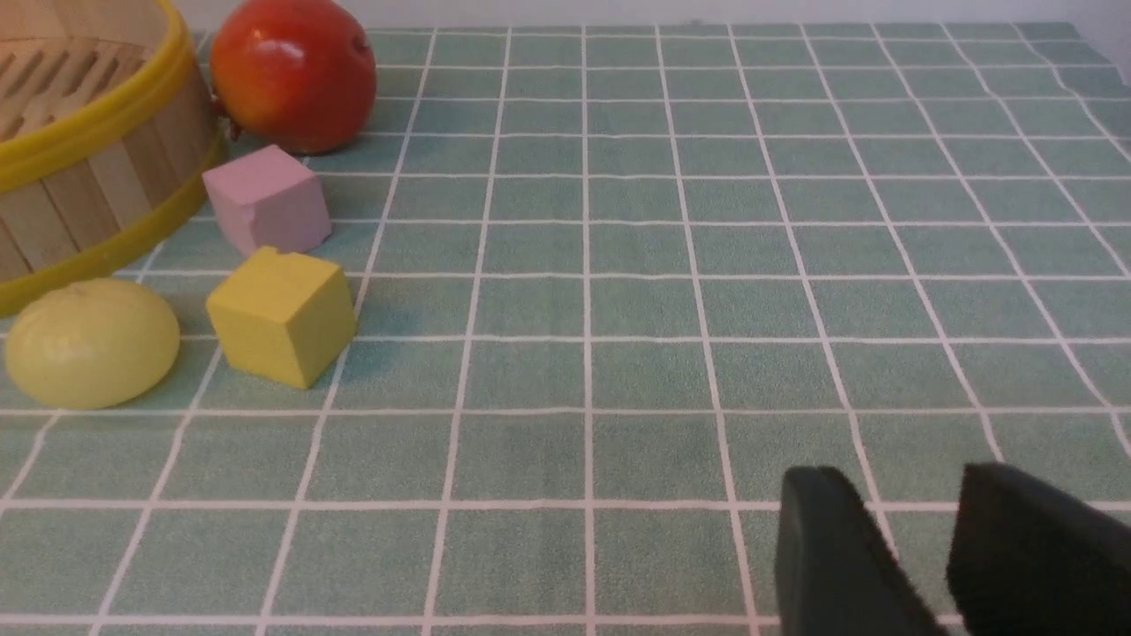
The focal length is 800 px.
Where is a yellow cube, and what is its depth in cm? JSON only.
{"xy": [280, 307], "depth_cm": 28.8}
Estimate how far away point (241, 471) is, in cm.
28.1
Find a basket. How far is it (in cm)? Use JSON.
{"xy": [111, 138], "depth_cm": 33.2}
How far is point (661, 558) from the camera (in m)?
0.255
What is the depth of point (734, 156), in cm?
42.7
